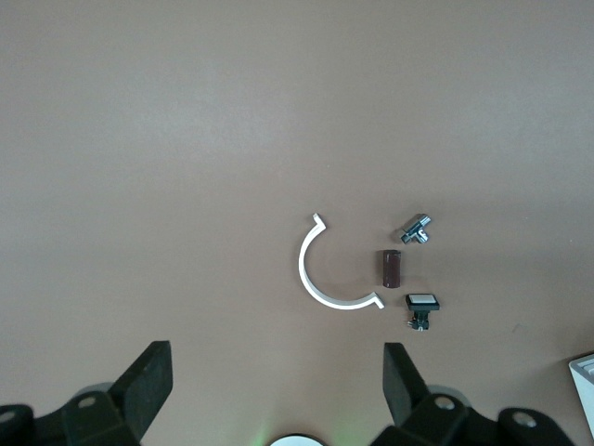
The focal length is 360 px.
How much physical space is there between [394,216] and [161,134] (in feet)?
1.38

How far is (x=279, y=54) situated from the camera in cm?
57.2

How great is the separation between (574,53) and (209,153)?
59.3 cm

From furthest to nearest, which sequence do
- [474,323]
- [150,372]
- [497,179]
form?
[474,323], [497,179], [150,372]

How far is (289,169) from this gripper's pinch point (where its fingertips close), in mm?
470

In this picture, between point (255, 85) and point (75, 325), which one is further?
point (75, 325)

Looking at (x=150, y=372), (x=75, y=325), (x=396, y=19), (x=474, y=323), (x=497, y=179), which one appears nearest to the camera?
(x=150, y=372)

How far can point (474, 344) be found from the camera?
2.120 feet

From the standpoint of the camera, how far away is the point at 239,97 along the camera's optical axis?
0.59 m

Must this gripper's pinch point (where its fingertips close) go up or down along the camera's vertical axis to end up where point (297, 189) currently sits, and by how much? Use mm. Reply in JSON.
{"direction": "up", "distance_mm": 126}

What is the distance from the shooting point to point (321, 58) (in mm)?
569

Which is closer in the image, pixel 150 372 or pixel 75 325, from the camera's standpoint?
pixel 150 372

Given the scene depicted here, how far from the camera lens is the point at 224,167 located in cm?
61.3

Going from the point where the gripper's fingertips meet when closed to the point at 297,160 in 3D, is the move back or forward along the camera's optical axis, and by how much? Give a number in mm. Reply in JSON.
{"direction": "forward", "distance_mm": 439}

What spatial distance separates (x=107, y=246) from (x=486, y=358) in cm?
72.2

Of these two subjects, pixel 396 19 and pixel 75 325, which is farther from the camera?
pixel 75 325

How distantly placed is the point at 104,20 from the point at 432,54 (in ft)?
1.73

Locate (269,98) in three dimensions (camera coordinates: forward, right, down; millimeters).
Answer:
(586, -50, -210)

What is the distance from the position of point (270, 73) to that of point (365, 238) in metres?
0.31

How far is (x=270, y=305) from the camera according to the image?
2.153ft

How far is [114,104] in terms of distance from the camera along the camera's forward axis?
1.981 ft

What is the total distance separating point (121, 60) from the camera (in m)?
0.59

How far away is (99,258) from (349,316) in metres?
0.47

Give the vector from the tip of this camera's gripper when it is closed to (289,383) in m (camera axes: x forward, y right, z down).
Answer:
(0.521, -0.010, 0.236)

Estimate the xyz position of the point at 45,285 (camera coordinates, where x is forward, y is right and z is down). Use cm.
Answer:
(67.7, -48.4, 11.1)

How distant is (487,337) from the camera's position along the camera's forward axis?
642 millimetres

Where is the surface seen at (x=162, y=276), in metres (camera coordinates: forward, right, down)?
(0.658, -0.252, 0.091)
